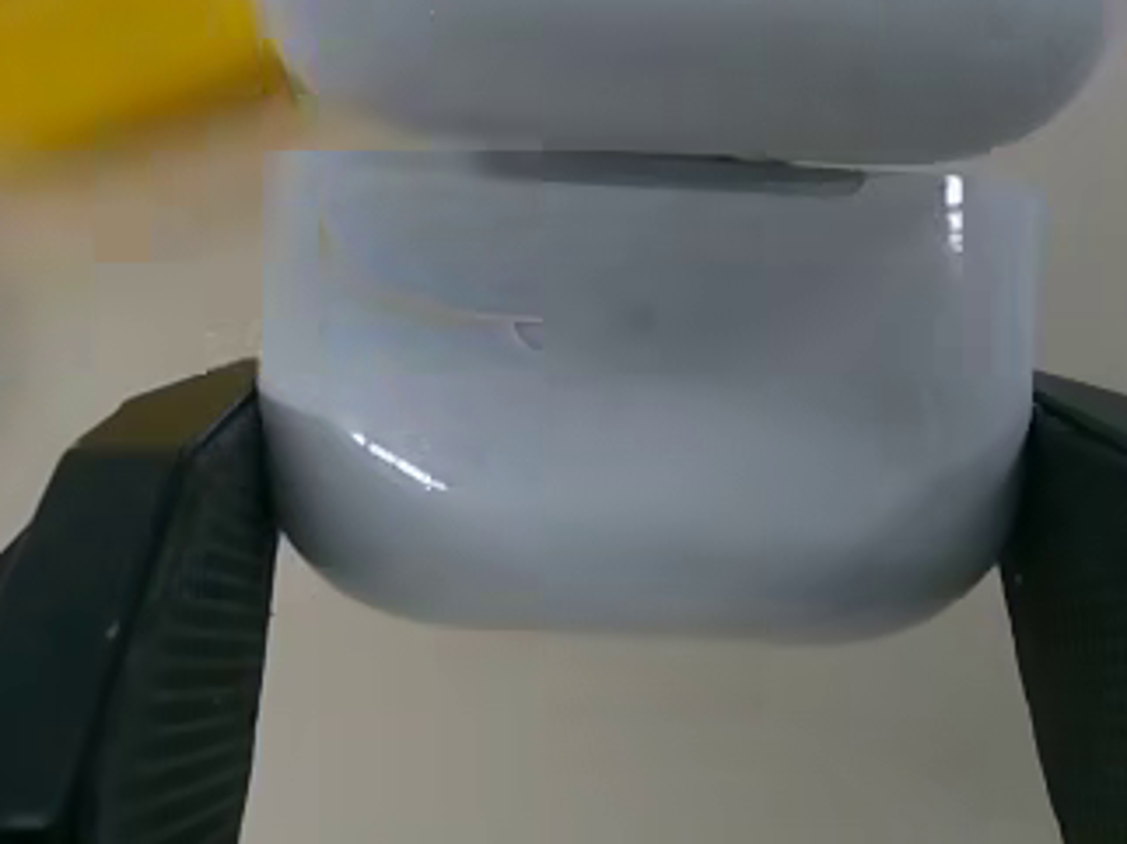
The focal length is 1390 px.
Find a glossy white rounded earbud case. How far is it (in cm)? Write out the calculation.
Location: (649, 355)
Opposite edges: (281, 198), (1032, 228)
Span in pixels = √((1032 − 281)² + (228 − 198)²) = 752 px
Physical span ≈ 4.9 cm
Depth = focal length × physical span / span in pixels = 1390 × 4.9 / 752 = 9.1 cm
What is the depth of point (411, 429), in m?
0.086
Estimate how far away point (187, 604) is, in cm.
7.4
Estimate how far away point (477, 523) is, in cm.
8.5
